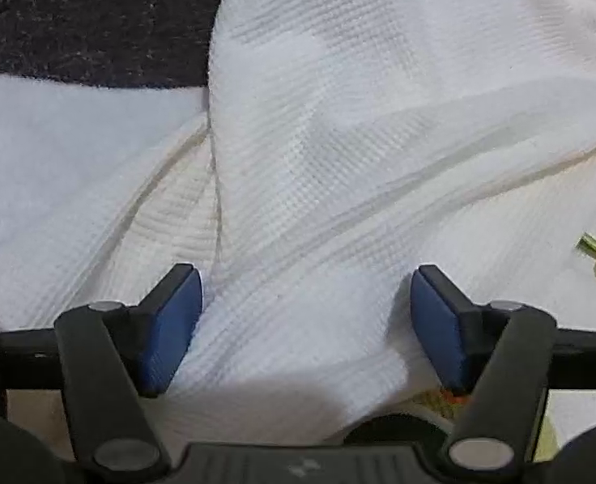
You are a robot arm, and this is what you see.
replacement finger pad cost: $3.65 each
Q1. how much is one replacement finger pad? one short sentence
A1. One replacement finger pad costs $3.65.

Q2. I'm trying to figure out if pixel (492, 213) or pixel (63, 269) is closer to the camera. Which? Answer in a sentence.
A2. When pixel (492, 213) and pixel (63, 269) are compared by distance to the camera, the closer is pixel (63, 269).

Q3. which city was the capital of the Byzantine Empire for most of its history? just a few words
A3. Constantinople (modern Istanbul)

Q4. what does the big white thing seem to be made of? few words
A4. Waffle-textured fabric

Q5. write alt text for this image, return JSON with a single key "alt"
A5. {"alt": "Wrist camera view of an open black gripper with blue finger pads above a crumpled white waffle-textured cloth"}

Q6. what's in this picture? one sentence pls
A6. A robot gripper with two open fingers is positioned over a rumpled white textured cloth, with some dark and patterned material showing around its edges.

